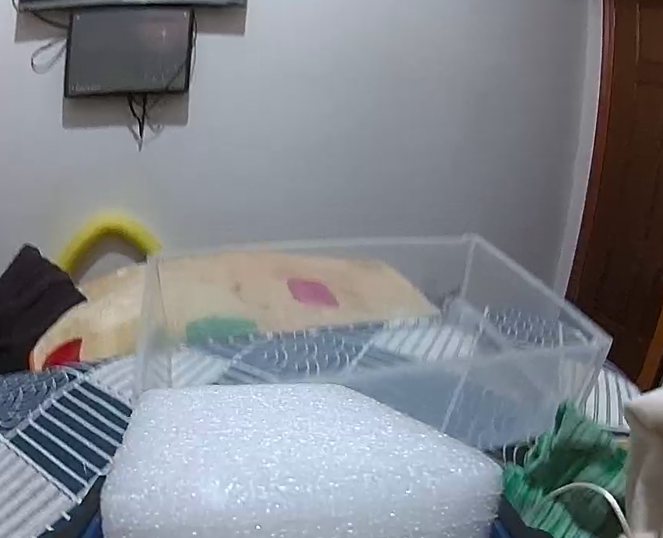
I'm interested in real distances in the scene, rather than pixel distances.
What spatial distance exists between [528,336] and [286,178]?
1432 mm

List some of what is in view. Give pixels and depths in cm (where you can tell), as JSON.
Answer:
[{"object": "green cloth", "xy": [568, 476], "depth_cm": 19.2}, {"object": "door", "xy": [646, 165], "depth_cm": 179.2}, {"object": "clear plastic bin", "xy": [529, 352]}, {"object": "white foam block", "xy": [296, 499], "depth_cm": 7.5}]

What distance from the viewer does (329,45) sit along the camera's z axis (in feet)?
5.170

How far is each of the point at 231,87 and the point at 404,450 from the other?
1.585 metres

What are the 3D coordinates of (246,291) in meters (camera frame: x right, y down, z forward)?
(-0.061, 0.016, 0.339)

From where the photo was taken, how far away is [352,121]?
169.4cm

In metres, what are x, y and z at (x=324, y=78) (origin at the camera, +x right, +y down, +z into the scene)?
(-0.015, -0.681, 1.608)

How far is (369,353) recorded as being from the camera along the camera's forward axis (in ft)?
1.129

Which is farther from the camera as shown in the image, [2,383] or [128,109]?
[128,109]

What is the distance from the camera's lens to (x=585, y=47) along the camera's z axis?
2002 mm

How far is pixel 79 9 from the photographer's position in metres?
1.174

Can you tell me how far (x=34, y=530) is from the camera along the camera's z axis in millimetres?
174

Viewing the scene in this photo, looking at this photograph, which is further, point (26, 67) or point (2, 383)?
point (26, 67)

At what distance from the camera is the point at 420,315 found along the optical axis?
0.397m

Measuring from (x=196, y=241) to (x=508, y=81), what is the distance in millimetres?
1470

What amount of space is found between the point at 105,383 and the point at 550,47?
2327mm

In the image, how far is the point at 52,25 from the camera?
3.935 ft

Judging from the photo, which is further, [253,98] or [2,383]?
[253,98]
